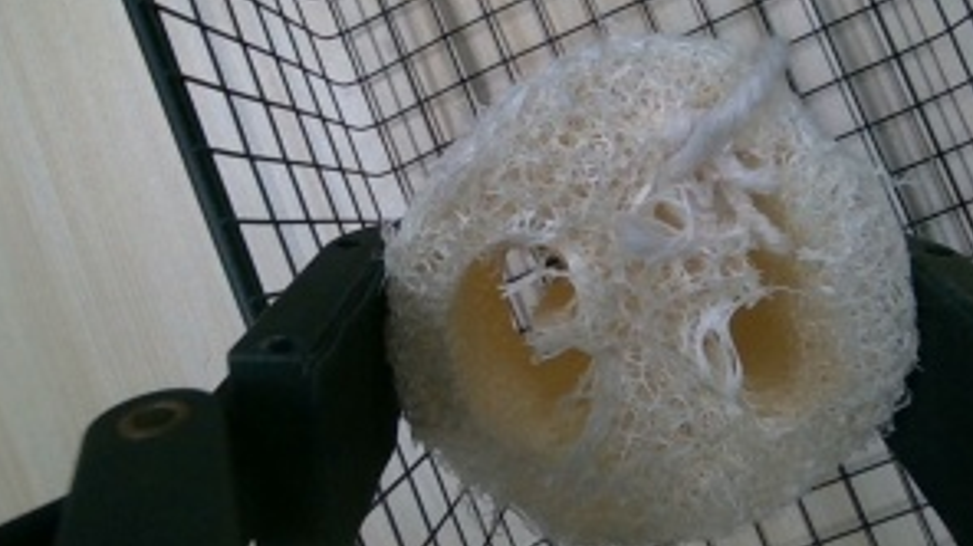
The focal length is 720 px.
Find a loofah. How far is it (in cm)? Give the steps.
Position in the image: (652, 323)
Edges: (437, 453), (842, 155)
Apparent span = √((842 − 437)² + (453 − 155)²) = 503 px
Real span ≈ 5.2 cm
Depth = focal length × real span / apparent span = 720 × 5.2 / 503 = 7.4 cm
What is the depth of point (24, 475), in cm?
20.6
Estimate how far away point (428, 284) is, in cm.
7.2
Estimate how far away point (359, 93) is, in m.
0.19
